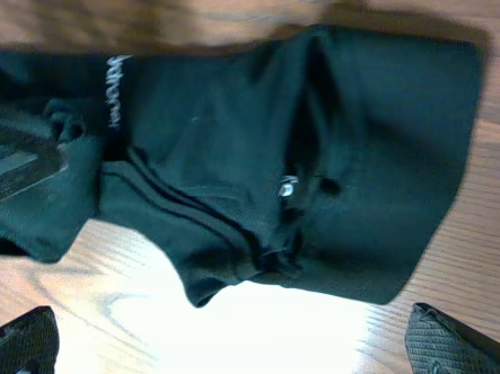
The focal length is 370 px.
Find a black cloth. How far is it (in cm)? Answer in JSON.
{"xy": [329, 116], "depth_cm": 21.1}
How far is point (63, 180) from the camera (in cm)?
26.2
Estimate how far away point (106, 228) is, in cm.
33.0
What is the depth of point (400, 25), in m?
0.20
